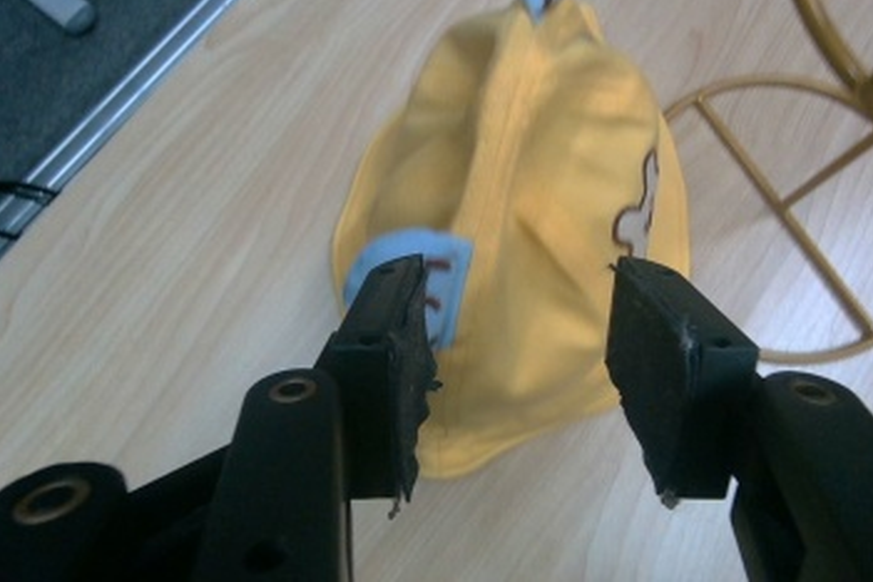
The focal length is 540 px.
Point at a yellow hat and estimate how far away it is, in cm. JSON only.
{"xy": [498, 185], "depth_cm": 17.0}
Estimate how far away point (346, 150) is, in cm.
31.3
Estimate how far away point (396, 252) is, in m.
0.163
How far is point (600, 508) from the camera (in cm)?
25.7
